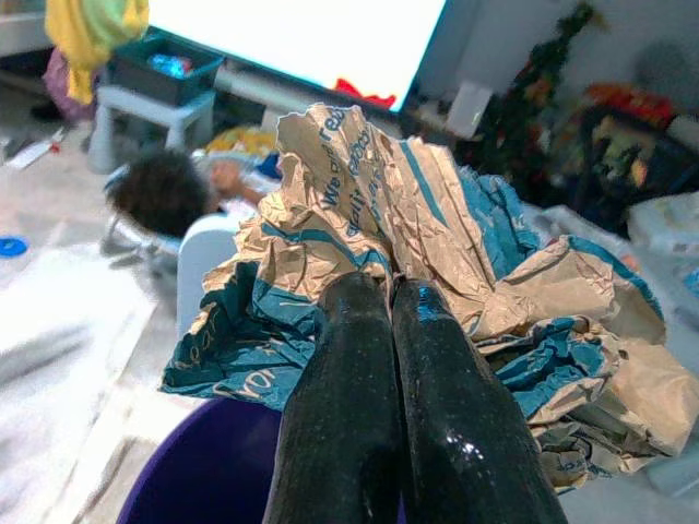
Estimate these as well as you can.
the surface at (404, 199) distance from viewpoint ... 13.2 centimetres.
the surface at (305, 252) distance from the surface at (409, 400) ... 6.6 centimetres.
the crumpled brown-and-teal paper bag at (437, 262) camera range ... 12.2 centimetres.
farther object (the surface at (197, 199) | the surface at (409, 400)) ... The surface at (197, 199).
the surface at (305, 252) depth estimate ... 12.1 centimetres.
